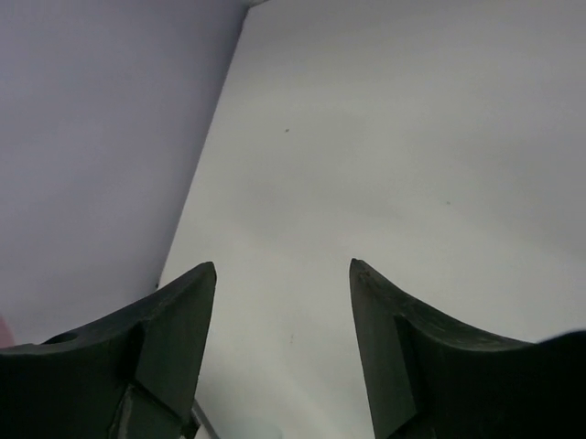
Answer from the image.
Input: When you look at this picture and think about how far things are from the camera, which would you say is nearer, the spot at pixel (32,309) or the spot at pixel (508,53)?
Output: spot at pixel (508,53)
Input: Can you tell how far the spot at pixel (215,263) is from the camera? Report lengths in cm.
Output: 61.2
Input: Estimate the real-world distance between the spot at pixel (215,263) and the spot at pixel (340,257). Report lengths in cm.
Output: 27.9
